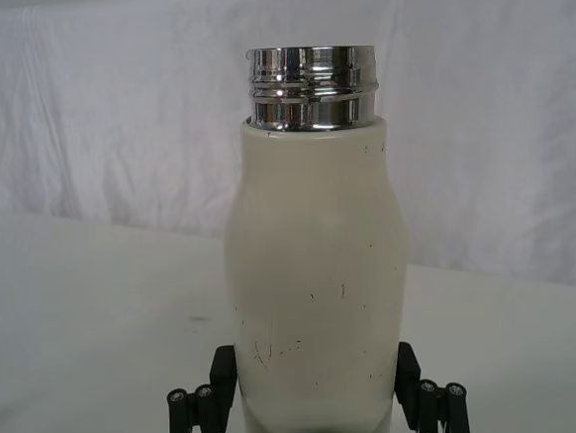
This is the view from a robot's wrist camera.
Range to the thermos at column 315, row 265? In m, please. Approx. 0.115 m
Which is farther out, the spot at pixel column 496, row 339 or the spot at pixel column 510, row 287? The spot at pixel column 510, row 287
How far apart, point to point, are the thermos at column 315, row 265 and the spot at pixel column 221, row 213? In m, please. Approx. 0.495 m
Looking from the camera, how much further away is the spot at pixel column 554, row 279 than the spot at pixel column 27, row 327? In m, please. Approx. 0.080 m
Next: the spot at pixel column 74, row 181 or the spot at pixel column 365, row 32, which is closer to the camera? The spot at pixel column 365, row 32
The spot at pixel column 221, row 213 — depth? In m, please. Approx. 0.597 m
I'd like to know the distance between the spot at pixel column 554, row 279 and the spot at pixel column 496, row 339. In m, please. Approx. 0.191 m
